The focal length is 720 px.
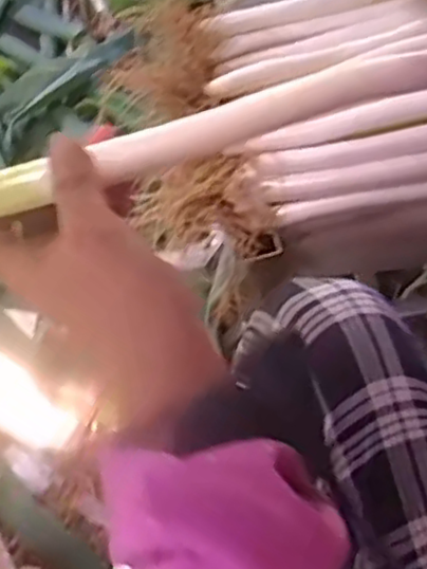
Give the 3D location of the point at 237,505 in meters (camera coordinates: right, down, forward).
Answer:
(0.010, 0.092, 0.329)

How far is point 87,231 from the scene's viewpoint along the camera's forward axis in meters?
0.35

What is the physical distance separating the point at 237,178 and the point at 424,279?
408 mm

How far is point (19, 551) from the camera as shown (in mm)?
737

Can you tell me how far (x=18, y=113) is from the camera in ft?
3.26

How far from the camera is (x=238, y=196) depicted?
579 mm

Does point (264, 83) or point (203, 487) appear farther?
point (264, 83)

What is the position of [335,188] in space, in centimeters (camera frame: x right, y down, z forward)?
(10.3, -8.2, 60.9)

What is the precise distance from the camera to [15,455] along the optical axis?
782 mm

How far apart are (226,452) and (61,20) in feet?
2.95

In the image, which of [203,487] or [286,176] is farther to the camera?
[286,176]

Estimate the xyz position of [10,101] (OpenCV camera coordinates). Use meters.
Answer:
(-0.294, -0.264, 0.999)

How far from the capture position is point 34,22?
1.05m

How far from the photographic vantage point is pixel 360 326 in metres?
0.46

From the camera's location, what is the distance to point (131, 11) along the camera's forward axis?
1.08 meters

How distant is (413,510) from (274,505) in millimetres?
135

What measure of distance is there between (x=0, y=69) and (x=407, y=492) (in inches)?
32.31

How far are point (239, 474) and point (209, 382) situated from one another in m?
0.05

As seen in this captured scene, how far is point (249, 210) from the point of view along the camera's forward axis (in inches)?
23.08

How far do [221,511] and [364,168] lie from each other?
0.36 meters
